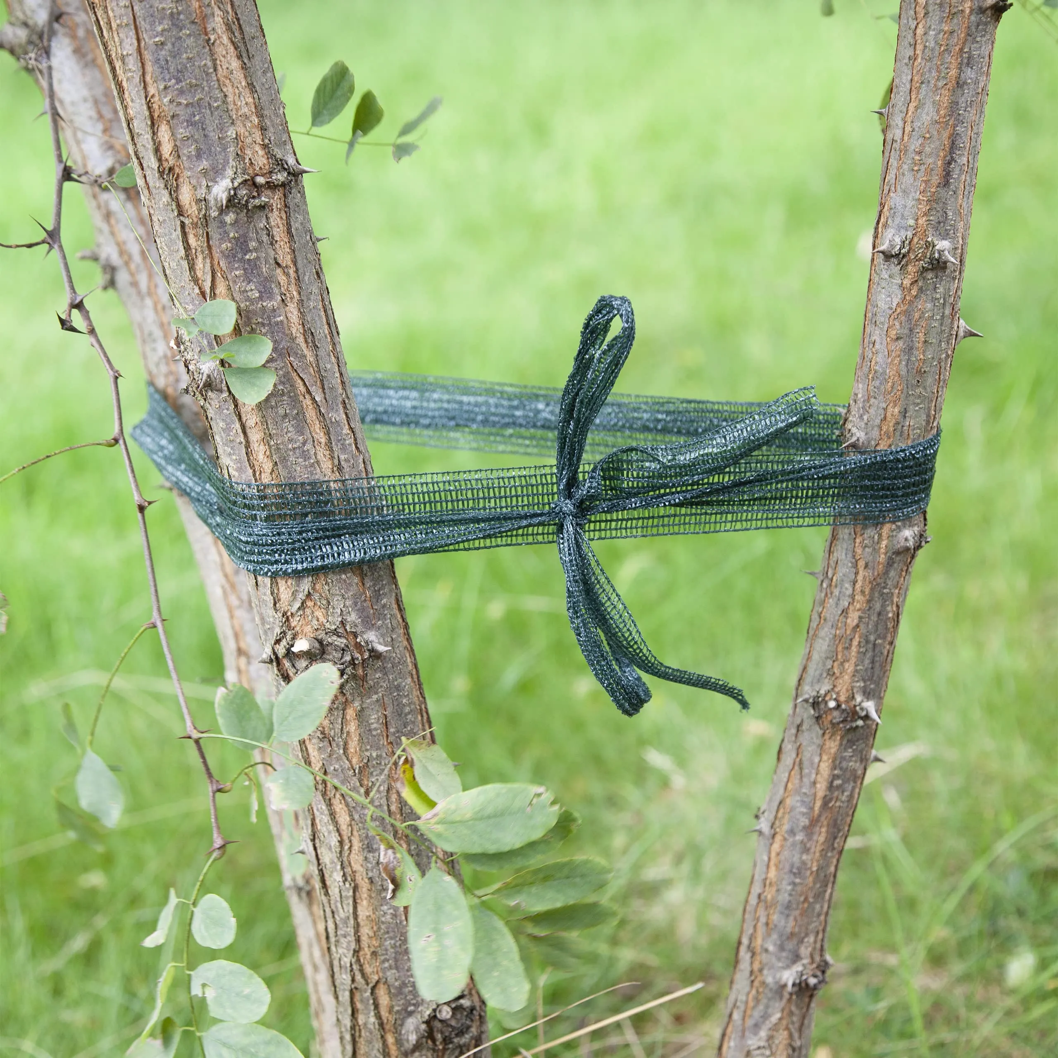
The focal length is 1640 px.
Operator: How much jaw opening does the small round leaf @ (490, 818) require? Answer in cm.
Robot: 1.8 centimetres.
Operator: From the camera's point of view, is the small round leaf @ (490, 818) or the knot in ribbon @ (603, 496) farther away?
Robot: The knot in ribbon.
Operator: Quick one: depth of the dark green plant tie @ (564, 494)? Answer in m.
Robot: 0.542 metres.
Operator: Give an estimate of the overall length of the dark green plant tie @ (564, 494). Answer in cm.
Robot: 25.4 centimetres.
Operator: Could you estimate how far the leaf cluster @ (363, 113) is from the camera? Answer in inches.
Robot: 22.1 inches.
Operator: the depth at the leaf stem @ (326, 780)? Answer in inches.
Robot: 19.4 inches.
